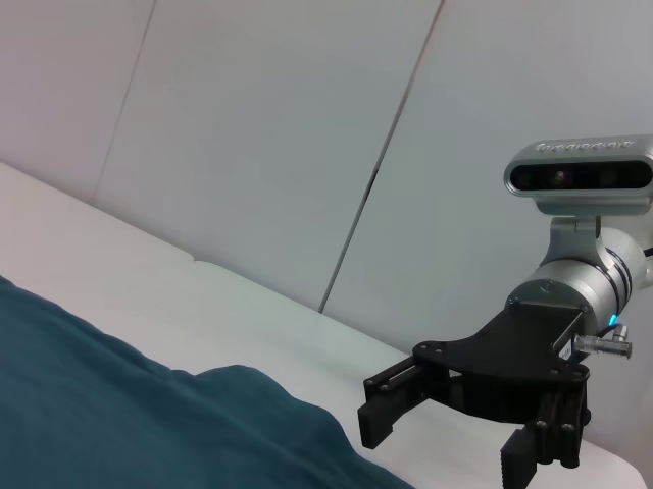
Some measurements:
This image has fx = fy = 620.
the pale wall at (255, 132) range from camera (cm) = 85
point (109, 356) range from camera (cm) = 47
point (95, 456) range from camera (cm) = 35
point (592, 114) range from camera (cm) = 73
